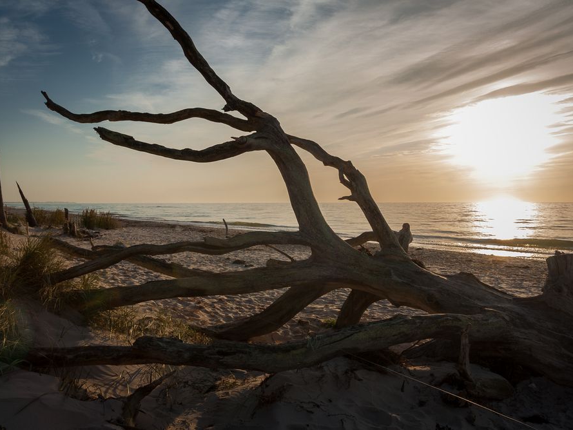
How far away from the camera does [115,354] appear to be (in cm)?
277

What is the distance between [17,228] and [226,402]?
1556 centimetres

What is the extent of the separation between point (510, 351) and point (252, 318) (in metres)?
2.99

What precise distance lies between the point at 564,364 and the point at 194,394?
146 inches

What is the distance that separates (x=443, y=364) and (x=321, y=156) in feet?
10.2

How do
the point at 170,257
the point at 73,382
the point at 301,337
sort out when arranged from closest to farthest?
1. the point at 73,382
2. the point at 301,337
3. the point at 170,257

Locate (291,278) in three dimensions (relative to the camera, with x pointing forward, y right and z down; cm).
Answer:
(396, 6, 73)

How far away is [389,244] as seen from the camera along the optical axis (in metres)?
4.60

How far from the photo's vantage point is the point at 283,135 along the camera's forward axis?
4.37 metres

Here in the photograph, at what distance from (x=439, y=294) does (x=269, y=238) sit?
6.74ft

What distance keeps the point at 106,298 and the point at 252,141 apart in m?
2.49

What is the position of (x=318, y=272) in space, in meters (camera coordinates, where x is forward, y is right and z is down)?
(4.04, 0.37, 0.67)

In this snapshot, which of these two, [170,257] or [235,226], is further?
[235,226]

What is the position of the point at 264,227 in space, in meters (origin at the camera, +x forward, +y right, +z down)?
(34.48, -2.13, 1.22)

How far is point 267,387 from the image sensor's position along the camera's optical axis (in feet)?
10.4

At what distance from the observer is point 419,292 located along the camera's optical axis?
3961 mm

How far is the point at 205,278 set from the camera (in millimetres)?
3917

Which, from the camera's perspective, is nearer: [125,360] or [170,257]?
[125,360]

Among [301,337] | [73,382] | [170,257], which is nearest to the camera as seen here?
[73,382]

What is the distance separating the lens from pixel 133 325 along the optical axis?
4.36m

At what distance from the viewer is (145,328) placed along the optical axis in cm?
442

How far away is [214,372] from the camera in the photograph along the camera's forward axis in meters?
3.81

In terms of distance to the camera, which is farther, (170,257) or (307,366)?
(170,257)
